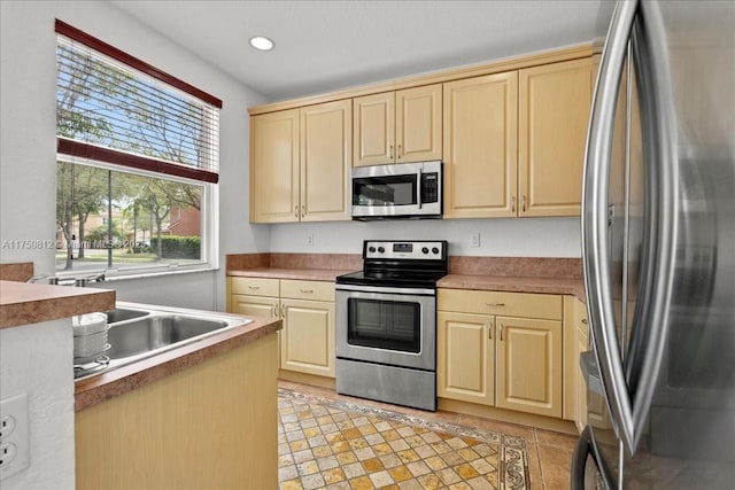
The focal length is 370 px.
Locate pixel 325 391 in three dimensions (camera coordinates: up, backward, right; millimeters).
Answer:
(-1094, -2748, -312)

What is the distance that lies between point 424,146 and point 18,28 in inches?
90.4

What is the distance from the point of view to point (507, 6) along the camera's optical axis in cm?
218

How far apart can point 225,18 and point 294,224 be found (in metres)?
1.77

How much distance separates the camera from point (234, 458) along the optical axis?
3.68 ft

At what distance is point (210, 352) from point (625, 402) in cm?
93

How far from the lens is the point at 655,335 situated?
468mm

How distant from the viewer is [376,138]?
2854mm

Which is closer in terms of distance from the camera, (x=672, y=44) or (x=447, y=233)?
(x=672, y=44)

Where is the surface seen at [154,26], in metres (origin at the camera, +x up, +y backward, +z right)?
(1.41, -2.38, -1.37)

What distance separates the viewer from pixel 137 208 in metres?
2.45

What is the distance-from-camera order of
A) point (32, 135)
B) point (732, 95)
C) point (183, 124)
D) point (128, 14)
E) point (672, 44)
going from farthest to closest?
point (183, 124) → point (128, 14) → point (32, 135) → point (672, 44) → point (732, 95)

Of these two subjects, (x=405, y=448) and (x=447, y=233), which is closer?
(x=405, y=448)

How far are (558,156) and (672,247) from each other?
2178 mm

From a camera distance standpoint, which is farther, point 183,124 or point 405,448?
point 183,124

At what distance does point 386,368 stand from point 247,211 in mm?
1873

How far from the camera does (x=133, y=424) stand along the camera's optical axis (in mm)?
831

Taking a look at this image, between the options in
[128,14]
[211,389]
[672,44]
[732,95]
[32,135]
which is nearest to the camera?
[732,95]

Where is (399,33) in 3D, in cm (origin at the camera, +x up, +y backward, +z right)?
(141, -247, 21)

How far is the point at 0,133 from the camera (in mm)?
1672

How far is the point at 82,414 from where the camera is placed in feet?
2.36

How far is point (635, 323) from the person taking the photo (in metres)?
0.52

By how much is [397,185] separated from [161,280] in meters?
1.80
